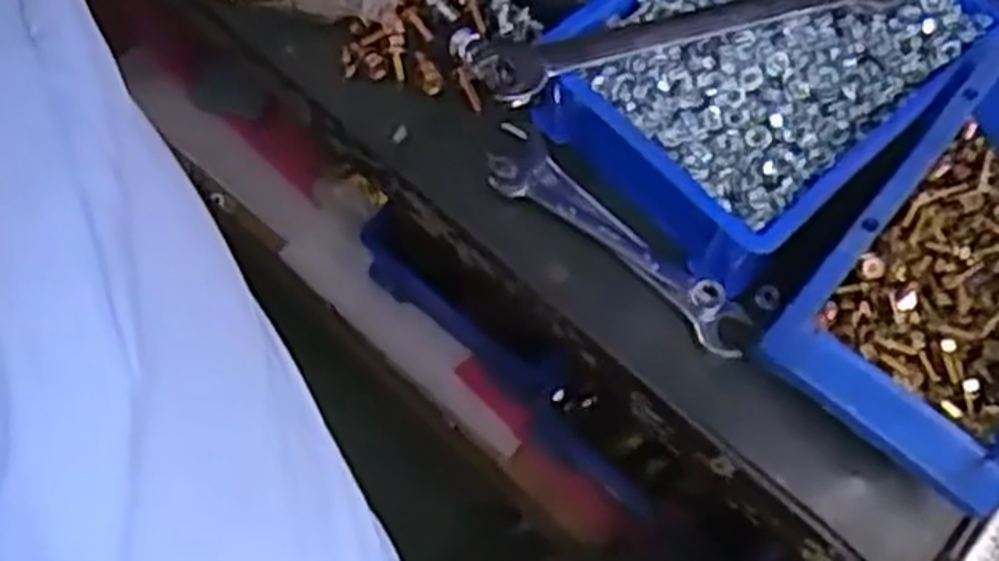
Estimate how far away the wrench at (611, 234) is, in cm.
51.1
